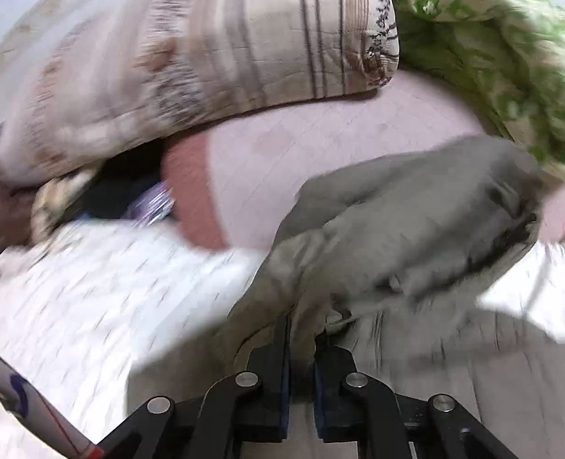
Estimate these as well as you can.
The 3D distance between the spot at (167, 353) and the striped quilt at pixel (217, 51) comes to 0.353m.
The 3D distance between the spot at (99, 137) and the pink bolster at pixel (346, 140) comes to 0.345m.
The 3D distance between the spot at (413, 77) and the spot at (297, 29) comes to 0.218m.
